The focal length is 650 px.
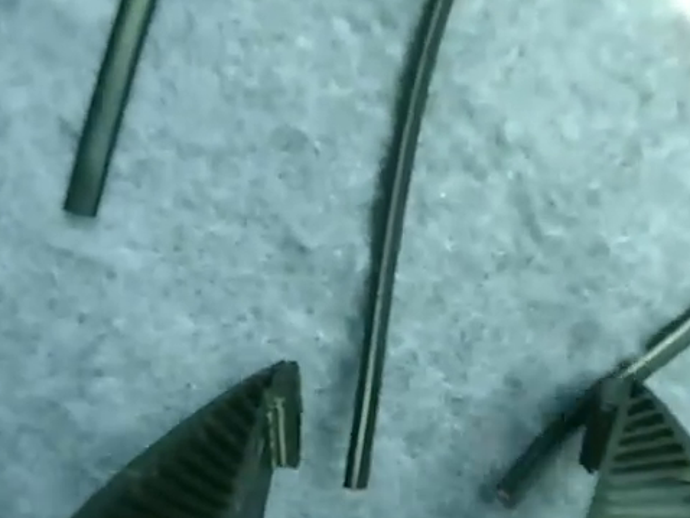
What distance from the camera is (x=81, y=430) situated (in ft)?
0.387

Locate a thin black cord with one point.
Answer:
(391, 194)

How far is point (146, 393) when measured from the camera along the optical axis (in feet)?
0.386

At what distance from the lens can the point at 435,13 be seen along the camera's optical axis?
10.7 centimetres

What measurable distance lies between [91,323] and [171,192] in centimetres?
2.7

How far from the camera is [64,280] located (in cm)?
11.3

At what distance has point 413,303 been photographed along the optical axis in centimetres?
11.8

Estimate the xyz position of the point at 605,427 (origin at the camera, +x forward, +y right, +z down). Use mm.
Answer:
(106, 42, 27)

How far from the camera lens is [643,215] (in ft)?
0.386

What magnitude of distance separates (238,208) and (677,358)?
8.6 cm

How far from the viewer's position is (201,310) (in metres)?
0.116

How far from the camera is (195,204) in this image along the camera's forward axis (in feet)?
0.369

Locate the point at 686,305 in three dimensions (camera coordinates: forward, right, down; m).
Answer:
(0.121, 0.063, 0.009)

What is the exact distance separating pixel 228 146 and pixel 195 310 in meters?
0.030

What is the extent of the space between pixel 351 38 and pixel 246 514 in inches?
3.02
